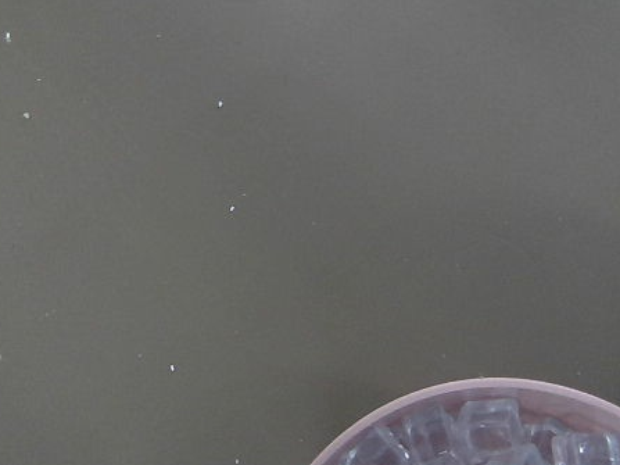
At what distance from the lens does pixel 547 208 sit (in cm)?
36.1

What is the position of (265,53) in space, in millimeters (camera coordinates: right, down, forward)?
(-27, -109, 390)

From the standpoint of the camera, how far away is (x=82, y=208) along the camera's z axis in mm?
376

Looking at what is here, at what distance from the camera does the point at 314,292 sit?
35.9 centimetres

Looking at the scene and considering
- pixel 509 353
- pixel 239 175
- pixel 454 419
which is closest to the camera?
pixel 454 419

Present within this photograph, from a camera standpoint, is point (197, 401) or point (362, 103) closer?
point (197, 401)

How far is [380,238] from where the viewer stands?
1.192 ft

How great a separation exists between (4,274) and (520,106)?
31.3 centimetres

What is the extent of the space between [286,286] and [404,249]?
0.227 feet

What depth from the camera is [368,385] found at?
1.141 ft

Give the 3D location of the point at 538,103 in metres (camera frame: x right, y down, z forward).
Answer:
(0.133, -0.075, 0.374)

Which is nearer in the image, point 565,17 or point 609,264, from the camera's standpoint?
point 609,264

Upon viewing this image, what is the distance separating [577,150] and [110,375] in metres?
0.291

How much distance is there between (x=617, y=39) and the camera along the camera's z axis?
379mm

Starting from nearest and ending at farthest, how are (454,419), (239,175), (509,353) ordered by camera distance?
(454,419) < (509,353) < (239,175)

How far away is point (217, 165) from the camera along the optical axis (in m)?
0.377

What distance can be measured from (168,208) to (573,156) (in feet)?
0.768

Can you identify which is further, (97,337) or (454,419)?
(97,337)

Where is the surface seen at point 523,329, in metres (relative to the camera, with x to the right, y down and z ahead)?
(0.115, 0.052, 0.349)

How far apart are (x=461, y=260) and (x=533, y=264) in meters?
0.039

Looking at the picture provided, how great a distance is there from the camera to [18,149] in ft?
1.267

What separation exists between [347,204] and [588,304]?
14.2 centimetres

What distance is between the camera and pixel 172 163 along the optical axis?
1.244ft
